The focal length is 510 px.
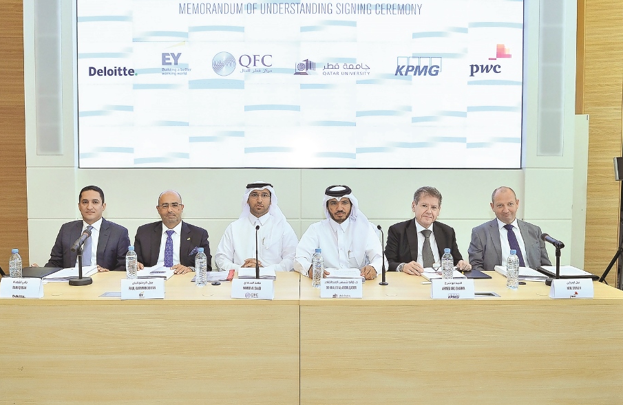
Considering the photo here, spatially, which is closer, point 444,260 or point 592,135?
point 444,260

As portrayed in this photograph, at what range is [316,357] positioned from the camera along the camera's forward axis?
230cm

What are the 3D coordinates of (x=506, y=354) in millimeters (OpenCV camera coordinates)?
(880, 687, 2300)

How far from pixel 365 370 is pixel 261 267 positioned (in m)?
1.53

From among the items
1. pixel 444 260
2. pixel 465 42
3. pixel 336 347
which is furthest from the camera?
pixel 465 42

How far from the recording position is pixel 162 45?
172 inches

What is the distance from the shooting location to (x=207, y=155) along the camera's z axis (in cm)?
444

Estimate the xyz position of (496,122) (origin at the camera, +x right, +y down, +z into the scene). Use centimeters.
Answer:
(163, -71, 449)

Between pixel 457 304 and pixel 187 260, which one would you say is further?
pixel 187 260

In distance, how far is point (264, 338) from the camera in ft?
7.57

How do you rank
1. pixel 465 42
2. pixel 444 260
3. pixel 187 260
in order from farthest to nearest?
pixel 465 42
pixel 187 260
pixel 444 260

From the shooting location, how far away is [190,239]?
12.3ft

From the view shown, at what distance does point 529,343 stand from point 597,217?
3428mm

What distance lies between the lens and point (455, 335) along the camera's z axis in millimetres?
2303

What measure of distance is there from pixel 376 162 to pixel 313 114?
2.30 feet

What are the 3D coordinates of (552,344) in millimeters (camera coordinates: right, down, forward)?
(1091, 645, 2309)

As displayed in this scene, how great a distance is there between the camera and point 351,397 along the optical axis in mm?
2299

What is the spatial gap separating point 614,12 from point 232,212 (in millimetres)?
4163

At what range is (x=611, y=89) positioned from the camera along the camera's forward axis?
16.6 ft

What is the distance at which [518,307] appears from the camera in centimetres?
231

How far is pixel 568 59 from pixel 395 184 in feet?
5.97

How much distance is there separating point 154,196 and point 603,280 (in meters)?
3.86

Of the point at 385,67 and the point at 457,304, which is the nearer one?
the point at 457,304
